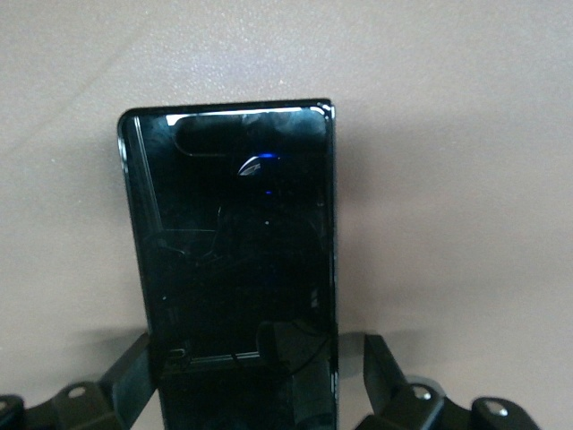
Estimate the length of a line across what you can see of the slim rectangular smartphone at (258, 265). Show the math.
Real size ≈ 6.8 cm
Opposite edges: (138, 267), (334, 264)
Size in the image = sqrt((334 - 138)^2 + (267 - 264)^2) = 196 px
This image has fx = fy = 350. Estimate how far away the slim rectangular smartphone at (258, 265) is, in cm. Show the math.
Distance from the camera = focal length * real size / size in the image = 350 * 6.8 / 196 = 12.1 cm
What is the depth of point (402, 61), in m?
0.12
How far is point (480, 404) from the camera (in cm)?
9.8
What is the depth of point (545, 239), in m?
0.14
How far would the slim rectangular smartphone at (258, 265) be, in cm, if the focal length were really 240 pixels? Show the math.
Distance from the camera = focal length * real size / size in the image = 240 * 6.8 / 196 = 8.3 cm
